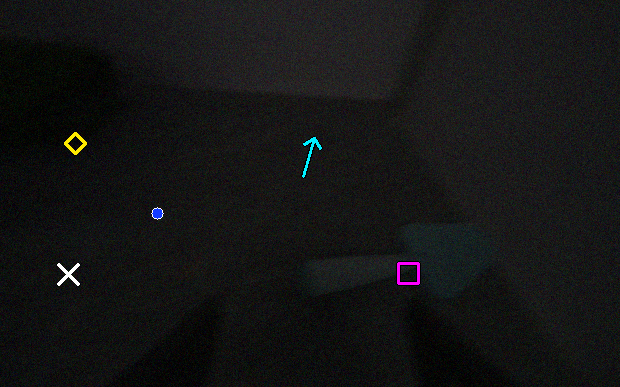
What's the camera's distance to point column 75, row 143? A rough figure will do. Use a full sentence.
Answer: Measured from the camera, point column 75, row 143 is 0.26 m away.
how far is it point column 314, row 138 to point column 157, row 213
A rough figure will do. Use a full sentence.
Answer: The Euclidean distance from point column 314, row 138 to point column 157, row 213 measures 0.22 m.
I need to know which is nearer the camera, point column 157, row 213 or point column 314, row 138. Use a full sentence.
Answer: Between point column 157, row 213 and point column 314, row 138, the lens is nearest to point column 157, row 213.
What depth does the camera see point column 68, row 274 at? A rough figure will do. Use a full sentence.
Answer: From where the picture was taken, point column 68, row 274 is about 0.17 m away.
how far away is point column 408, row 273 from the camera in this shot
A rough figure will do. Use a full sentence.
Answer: From the lens, point column 408, row 273 is about 0.21 m away.
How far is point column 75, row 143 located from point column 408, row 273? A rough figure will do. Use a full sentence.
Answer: Taking depth into account, point column 75, row 143 and point column 408, row 273 are 0.40 m apart.
